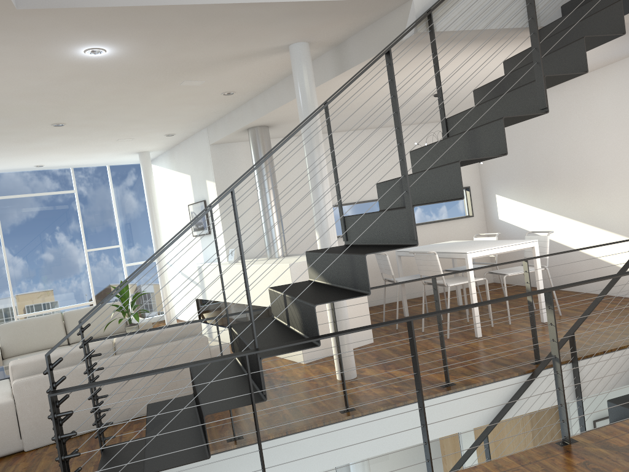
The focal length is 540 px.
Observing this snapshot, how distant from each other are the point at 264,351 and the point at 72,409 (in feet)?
6.93

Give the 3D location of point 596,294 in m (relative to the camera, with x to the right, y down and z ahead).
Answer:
(2.90, 0.46, 5.59)

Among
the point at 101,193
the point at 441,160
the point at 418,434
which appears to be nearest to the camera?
the point at 441,160

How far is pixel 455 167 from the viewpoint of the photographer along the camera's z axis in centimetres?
238

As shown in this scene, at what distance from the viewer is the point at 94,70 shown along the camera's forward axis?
374 cm

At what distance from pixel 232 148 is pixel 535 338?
13.2 feet

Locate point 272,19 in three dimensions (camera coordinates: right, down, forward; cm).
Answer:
(-25, -140, 329)

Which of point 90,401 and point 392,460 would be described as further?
point 392,460

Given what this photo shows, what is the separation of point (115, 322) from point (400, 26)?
455cm

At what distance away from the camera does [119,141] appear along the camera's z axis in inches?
249

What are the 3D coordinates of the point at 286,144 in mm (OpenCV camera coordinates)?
(-334, -1268, 6506)

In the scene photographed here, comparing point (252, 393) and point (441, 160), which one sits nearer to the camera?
point (252, 393)

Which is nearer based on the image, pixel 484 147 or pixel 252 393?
pixel 252 393

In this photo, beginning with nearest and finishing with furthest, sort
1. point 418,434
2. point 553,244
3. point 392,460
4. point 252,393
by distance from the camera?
point 252,393 → point 418,434 → point 392,460 → point 553,244

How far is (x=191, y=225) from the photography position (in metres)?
2.04

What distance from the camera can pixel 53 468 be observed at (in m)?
3.07

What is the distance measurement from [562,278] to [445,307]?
1.34 meters

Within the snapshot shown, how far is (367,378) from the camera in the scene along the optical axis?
3870mm

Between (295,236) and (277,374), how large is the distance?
2501 mm

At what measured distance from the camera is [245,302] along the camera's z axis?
210 inches

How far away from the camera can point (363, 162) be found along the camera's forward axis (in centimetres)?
678

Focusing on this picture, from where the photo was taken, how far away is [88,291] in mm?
7819

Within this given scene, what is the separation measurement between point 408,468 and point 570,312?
82.3 inches
